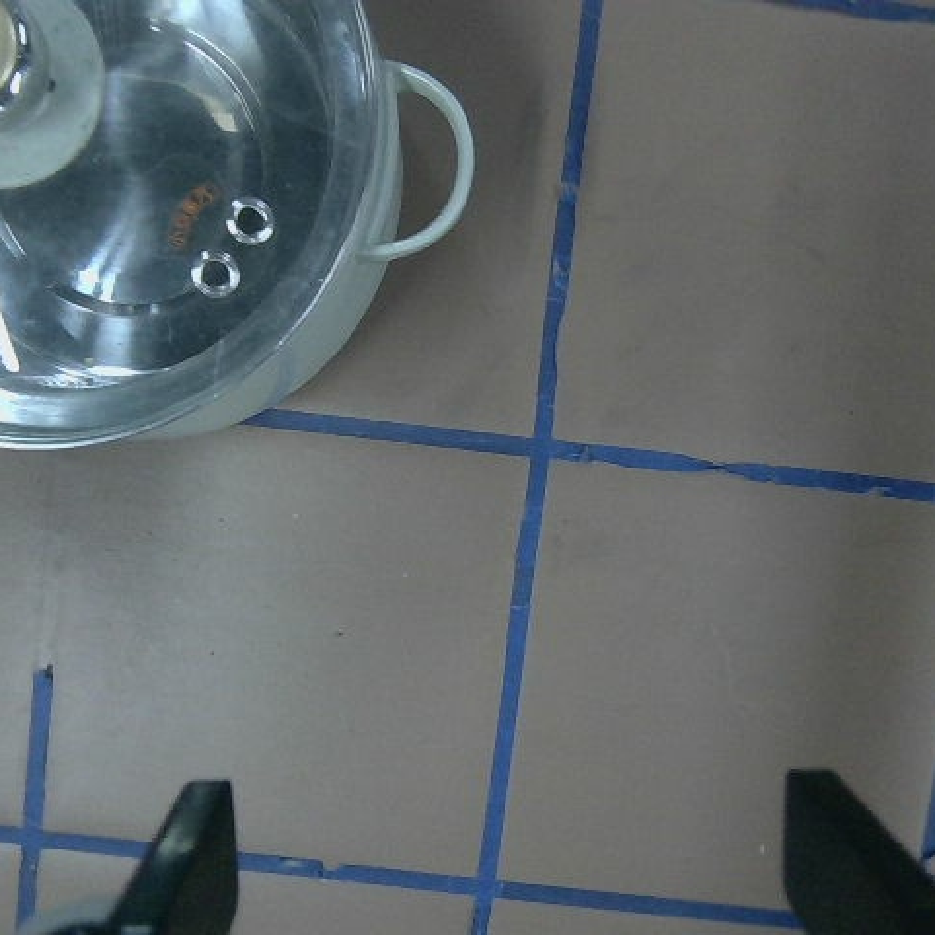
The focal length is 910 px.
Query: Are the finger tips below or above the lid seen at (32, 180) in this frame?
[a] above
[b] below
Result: [b]
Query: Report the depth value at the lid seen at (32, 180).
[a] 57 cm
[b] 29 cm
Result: [b]
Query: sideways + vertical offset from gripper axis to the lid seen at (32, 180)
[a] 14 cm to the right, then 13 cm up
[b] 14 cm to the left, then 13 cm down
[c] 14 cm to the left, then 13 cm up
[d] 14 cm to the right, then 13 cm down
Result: [c]
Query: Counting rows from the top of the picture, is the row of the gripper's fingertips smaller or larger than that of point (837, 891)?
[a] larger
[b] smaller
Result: [b]
